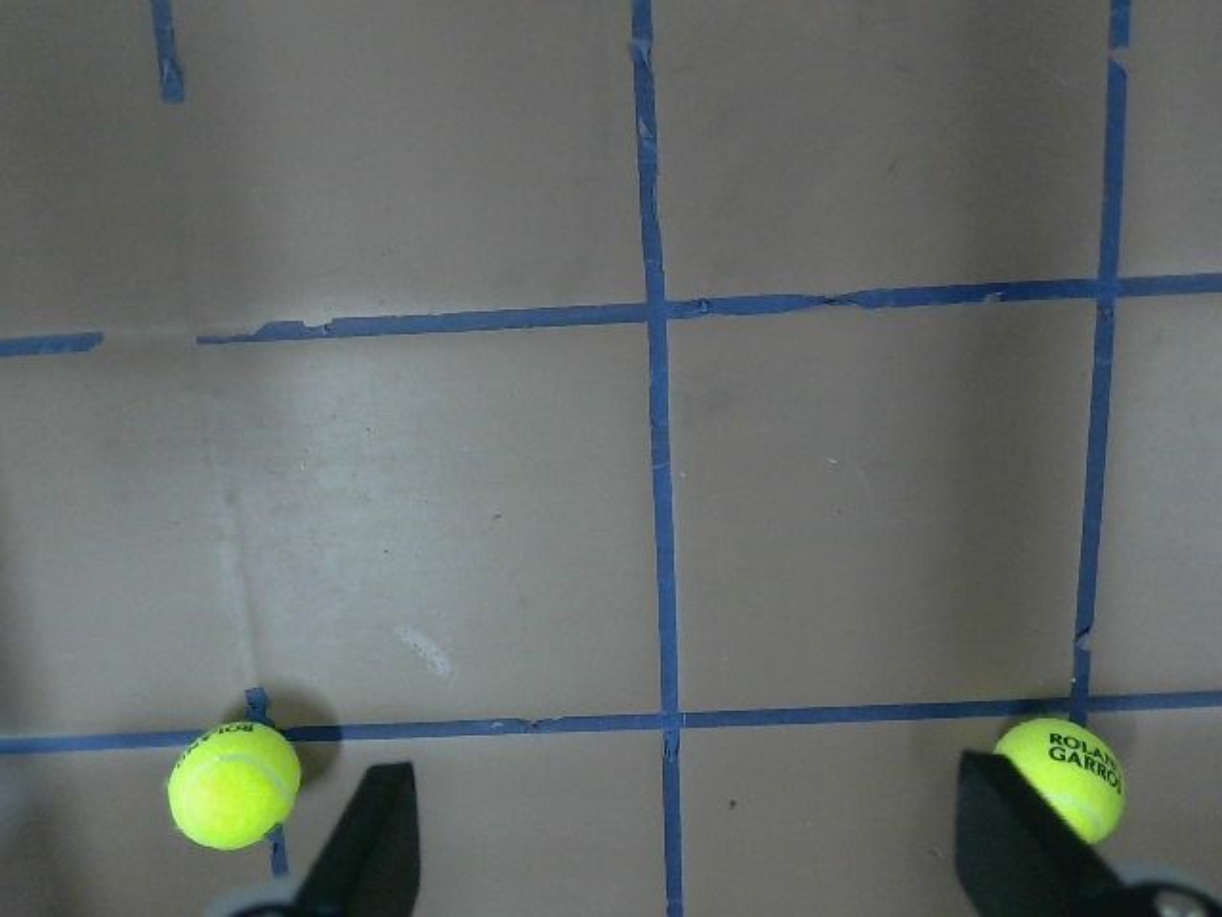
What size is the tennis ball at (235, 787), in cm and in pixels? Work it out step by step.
Physical size ≈ 6.3 cm
Edges: (193, 744), (274, 826)
Size in pixels = √((274 − 193)² + (826 − 744)²) = 115 px
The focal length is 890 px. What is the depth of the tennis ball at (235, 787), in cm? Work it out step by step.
Depth = focal length × physical size ÷ size in pixels = 890 × 6.3 ÷ 115 = 48.8 cm
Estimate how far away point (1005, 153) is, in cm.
45.2
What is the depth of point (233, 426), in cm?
49.1
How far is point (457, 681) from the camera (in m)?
0.521
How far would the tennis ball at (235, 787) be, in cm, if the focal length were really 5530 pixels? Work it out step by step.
Depth = focal length × physical size ÷ size in pixels = 5530 × 6.3 ÷ 115 = 302.9 cm
